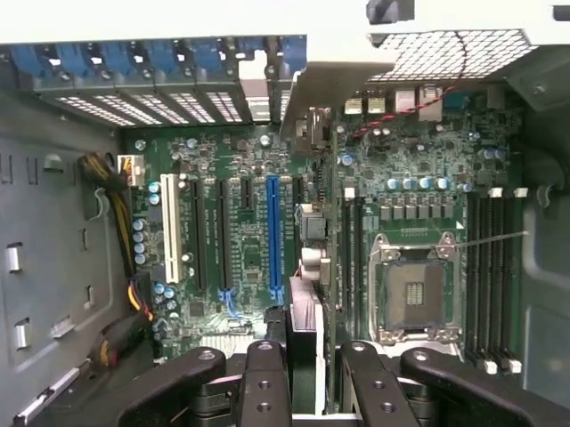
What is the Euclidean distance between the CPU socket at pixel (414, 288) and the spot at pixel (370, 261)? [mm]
Around 44 mm.
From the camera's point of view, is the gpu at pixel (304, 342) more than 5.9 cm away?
Yes.
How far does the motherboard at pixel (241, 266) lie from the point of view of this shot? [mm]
Around 289 mm.
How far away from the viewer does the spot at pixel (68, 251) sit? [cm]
Around 21.1 cm.
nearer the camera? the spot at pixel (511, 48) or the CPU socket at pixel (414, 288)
The spot at pixel (511, 48).
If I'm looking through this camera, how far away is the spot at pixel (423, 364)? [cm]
Around 9.7 cm.
